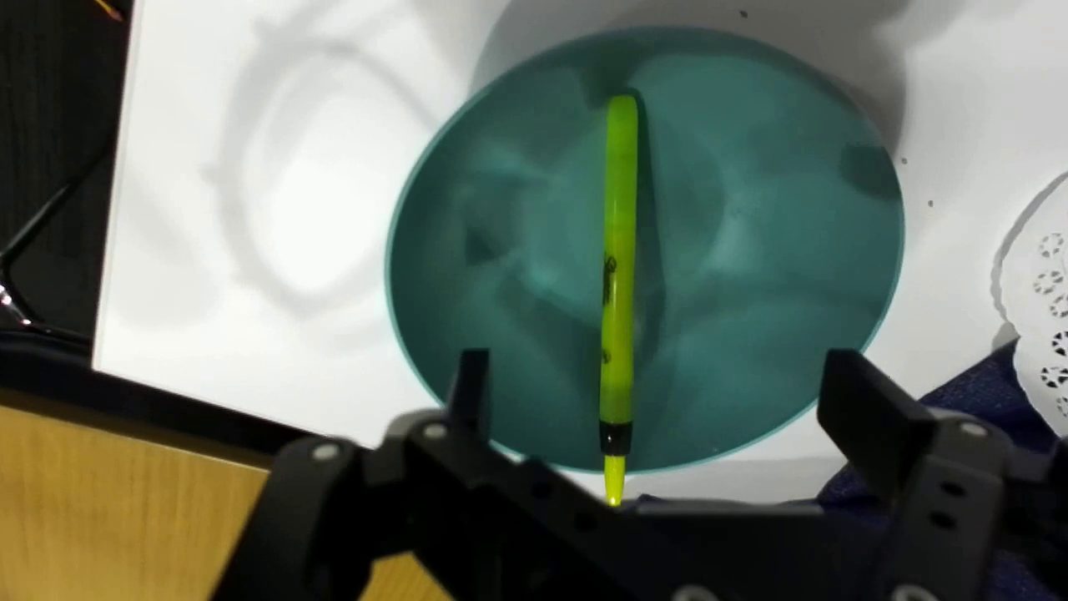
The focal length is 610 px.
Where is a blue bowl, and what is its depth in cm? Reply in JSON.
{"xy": [773, 218], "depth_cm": 25.1}
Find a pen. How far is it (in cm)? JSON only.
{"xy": [621, 153], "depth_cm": 22.4}
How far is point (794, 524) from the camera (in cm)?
9.3
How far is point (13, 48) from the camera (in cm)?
89.9
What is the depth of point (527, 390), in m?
0.250
